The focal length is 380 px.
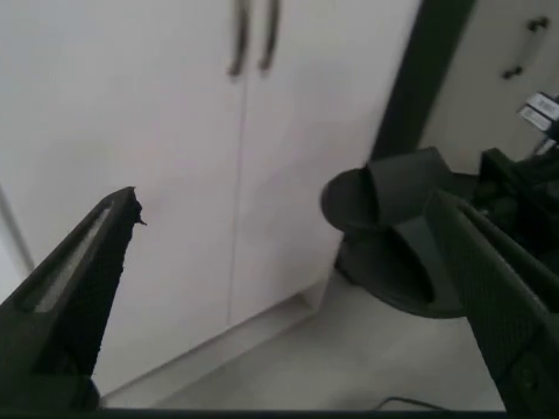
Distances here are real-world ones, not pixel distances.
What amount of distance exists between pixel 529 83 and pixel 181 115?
94.5 centimetres

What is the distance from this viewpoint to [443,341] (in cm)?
81.5

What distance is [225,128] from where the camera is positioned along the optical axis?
1.101ft

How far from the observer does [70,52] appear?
221 millimetres

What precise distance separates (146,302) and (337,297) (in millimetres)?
528

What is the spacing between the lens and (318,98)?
15.55 inches

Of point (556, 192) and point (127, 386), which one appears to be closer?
point (556, 192)

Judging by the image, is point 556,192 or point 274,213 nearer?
point 556,192

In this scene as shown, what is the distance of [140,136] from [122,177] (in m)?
0.04

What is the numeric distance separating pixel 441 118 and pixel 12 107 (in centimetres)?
73.7

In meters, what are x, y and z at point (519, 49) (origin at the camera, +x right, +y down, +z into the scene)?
(0.477, -0.319, 0.790)

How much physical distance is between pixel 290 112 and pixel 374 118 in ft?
0.49

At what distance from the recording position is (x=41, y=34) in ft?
0.68

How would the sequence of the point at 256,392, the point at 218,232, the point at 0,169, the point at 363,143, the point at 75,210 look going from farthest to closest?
1. the point at 256,392
2. the point at 363,143
3. the point at 218,232
4. the point at 75,210
5. the point at 0,169

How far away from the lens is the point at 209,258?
42.6 centimetres

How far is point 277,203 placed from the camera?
1.466 ft

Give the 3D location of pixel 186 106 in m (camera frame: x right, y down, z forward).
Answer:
(-0.074, -0.081, 0.297)

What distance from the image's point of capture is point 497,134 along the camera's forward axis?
3.368ft

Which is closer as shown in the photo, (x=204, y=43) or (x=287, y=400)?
(x=204, y=43)

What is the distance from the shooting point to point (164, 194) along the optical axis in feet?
1.08

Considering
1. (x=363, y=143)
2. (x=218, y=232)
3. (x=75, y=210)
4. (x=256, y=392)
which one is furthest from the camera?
(x=256, y=392)

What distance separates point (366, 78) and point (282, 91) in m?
0.12

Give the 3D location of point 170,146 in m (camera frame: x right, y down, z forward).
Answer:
(-0.090, -0.052, 0.307)
